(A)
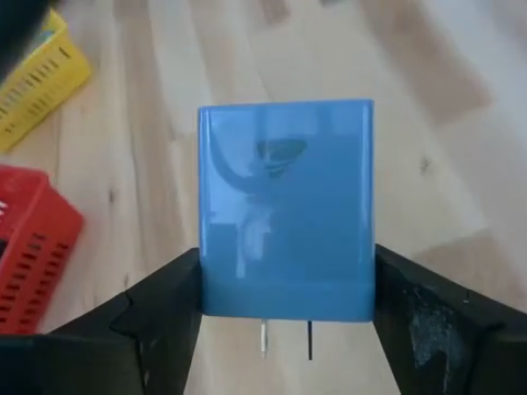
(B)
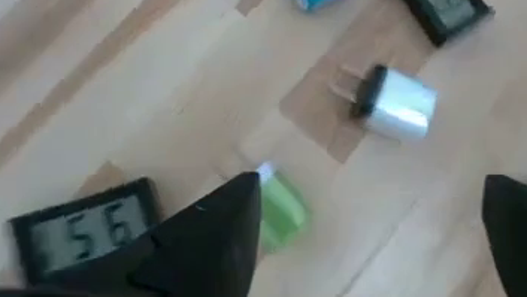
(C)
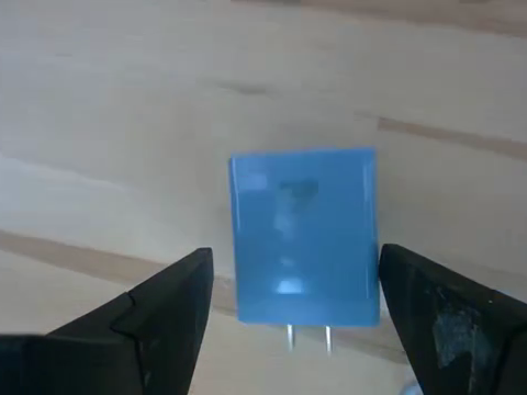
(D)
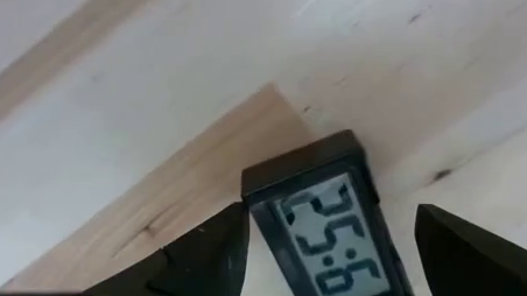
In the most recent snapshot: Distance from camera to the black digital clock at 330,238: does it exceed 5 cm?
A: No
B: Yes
B: Yes
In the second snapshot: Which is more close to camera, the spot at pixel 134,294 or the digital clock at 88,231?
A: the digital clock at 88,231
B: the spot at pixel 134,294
B: the spot at pixel 134,294
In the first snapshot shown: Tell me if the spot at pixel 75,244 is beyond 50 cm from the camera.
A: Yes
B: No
B: No
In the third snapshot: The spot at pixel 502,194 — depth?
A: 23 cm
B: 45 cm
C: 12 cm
C: 12 cm
